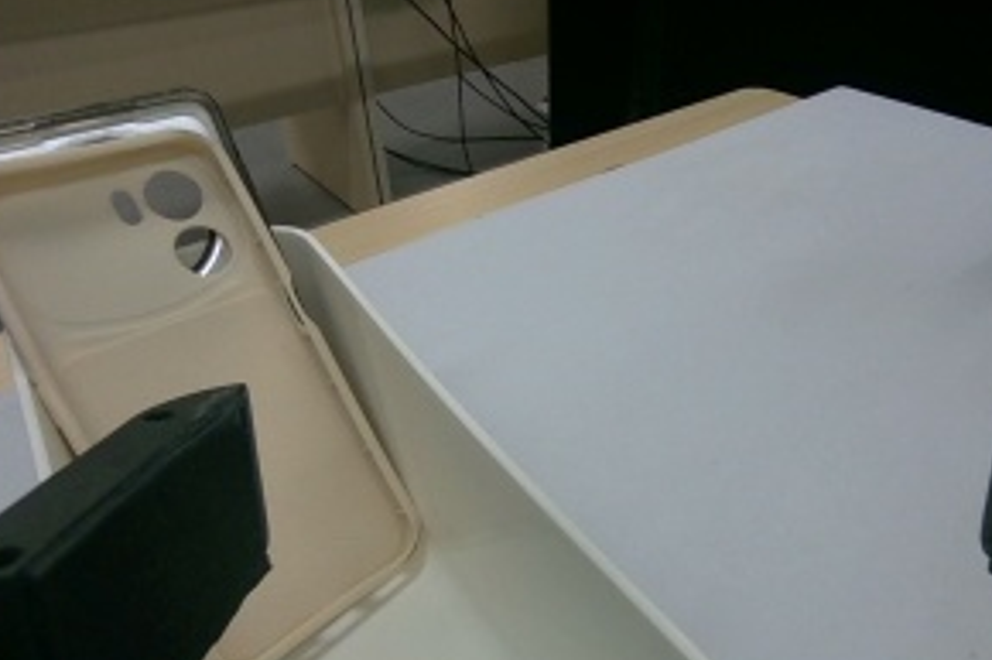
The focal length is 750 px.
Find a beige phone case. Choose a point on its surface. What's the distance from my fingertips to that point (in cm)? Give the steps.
Where the fingertips would meet: pixel (627, 405), depth ≈ 11.4 cm
Beige phone case: pixel (114, 227), depth ≈ 23.8 cm
Forward = object depth - fingertip depth = 23.8 - 11.4 = 12.4 cm
Right of the fingertips ≈ -15.5 cm
Down from the fingertips ≈ -4.9 cm
Distance = √(forward² + right² + down²) = √(12.4² + (-15.5)² + (-4.9)²) = 20.4 cm
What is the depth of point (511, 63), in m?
1.886
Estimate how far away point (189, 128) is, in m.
0.253
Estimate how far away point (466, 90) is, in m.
2.159
